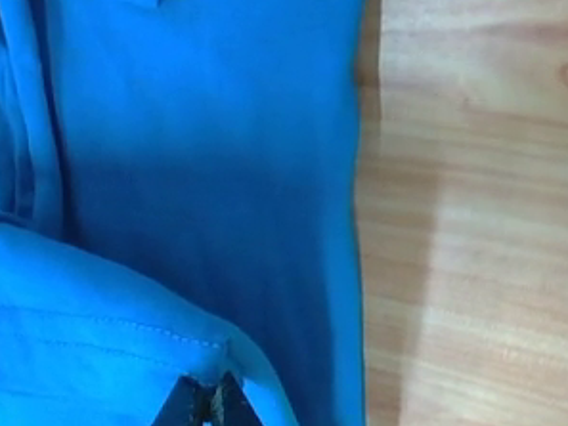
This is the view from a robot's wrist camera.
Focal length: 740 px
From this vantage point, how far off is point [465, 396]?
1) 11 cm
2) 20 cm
2

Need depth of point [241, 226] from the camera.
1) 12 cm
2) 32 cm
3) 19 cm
3

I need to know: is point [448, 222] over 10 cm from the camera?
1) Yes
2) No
1

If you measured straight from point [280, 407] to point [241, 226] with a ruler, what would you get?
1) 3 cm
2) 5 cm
2

